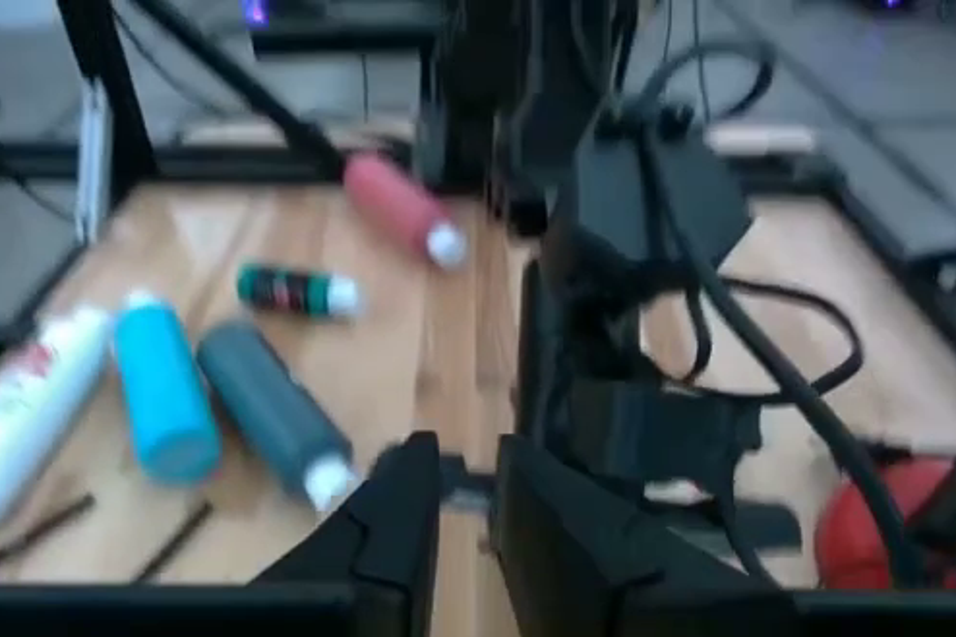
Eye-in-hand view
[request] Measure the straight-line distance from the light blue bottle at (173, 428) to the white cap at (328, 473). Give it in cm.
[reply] 9.6 cm
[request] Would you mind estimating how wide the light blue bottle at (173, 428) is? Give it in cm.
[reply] 4.6 cm
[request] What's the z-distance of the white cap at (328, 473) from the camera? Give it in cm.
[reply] 35.5 cm
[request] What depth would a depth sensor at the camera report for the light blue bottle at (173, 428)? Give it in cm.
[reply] 36.8 cm
